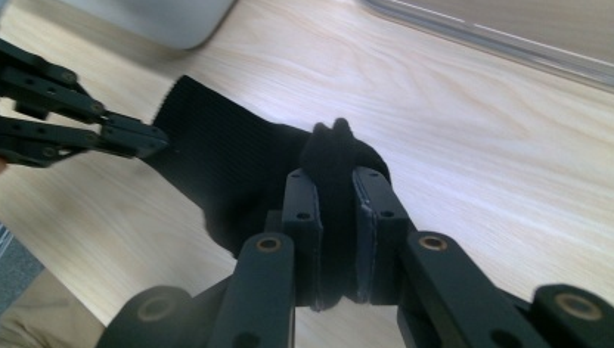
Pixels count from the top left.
Is the spot at pixel 473,126 more distant from the camera than 30 centimeters?
No.
Is the spot at pixel 524,188 more distant from the camera than 9 centimeters?
Yes.
Is the spot at pixel 157,130 more distant from the camera than 40 centimeters?
No.
